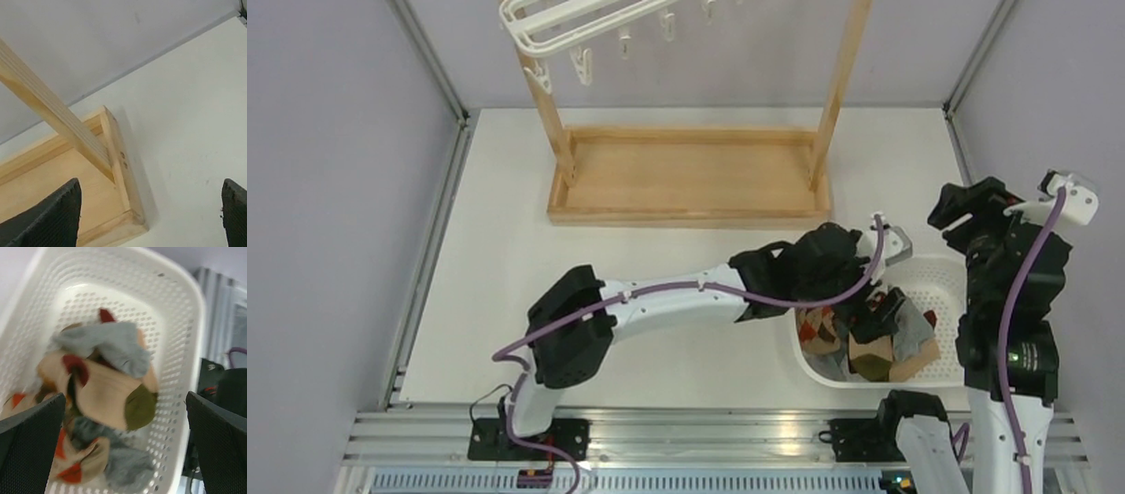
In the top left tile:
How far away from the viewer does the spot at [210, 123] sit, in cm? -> 57.1 cm.
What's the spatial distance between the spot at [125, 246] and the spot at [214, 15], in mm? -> 494 mm.
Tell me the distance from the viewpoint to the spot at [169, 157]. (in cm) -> 56.9 cm.
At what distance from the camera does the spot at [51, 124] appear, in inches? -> 17.7 in.
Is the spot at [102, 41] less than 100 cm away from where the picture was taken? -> Yes.
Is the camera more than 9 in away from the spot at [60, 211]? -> No.
